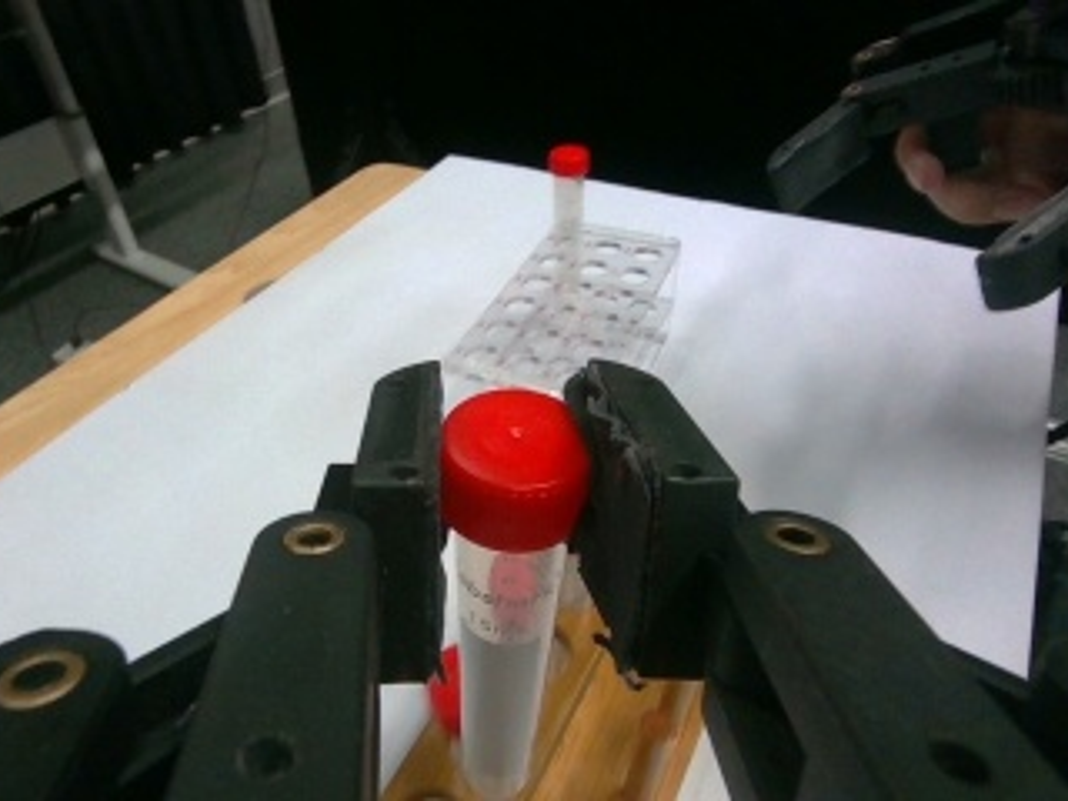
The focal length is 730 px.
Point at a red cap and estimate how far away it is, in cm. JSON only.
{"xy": [515, 475], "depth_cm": 8.4}
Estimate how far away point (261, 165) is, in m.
2.281
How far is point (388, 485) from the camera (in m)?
0.071
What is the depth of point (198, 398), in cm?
47.1
